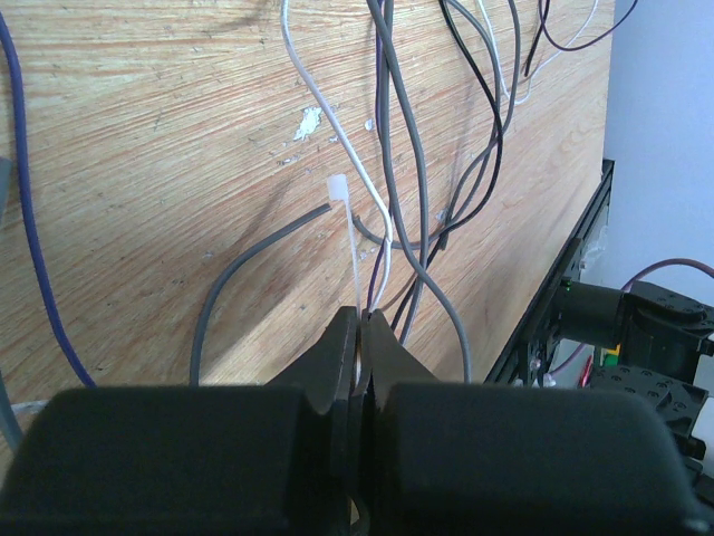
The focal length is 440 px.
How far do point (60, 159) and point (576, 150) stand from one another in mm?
487

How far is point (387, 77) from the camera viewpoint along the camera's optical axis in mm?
173

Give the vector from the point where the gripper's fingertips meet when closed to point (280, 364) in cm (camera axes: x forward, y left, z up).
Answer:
(1.4, 2.2, -1.8)

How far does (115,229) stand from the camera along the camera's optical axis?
0.11 metres

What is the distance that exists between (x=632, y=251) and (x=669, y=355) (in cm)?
39.4

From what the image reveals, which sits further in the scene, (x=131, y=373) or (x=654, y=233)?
(x=654, y=233)

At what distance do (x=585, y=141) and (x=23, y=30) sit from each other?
1.726 ft

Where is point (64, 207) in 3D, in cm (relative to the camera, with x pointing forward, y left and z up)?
(9.8, 6.7, 1.4)

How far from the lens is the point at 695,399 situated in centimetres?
29.3

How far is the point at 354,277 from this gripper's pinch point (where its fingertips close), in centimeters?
4.3

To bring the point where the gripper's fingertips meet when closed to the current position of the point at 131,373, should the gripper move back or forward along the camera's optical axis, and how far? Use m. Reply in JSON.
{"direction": "back", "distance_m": 0.032}

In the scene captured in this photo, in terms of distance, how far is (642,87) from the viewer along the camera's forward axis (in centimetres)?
57.8

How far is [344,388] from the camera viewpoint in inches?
3.12

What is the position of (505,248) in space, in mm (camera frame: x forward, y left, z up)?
(341, -116, 16)

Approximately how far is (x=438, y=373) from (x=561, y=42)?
29.6cm

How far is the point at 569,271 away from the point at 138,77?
486 mm

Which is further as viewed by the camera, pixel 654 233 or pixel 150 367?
pixel 654 233

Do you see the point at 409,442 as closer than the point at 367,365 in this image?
Yes

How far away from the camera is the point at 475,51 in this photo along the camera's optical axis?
245mm

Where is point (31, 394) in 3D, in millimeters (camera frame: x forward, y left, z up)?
(99, 75, -29)

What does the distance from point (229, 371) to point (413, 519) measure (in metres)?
0.12

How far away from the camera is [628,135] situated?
0.62 meters

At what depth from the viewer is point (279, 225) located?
0.15 metres

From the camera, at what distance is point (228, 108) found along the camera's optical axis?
0.13 m

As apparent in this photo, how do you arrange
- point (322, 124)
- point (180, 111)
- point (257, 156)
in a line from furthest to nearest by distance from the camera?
point (322, 124) > point (257, 156) > point (180, 111)

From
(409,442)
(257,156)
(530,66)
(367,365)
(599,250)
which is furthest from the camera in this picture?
(599,250)

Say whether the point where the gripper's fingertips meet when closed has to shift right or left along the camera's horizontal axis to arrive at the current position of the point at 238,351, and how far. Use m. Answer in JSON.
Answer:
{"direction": "left", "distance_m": 0.034}
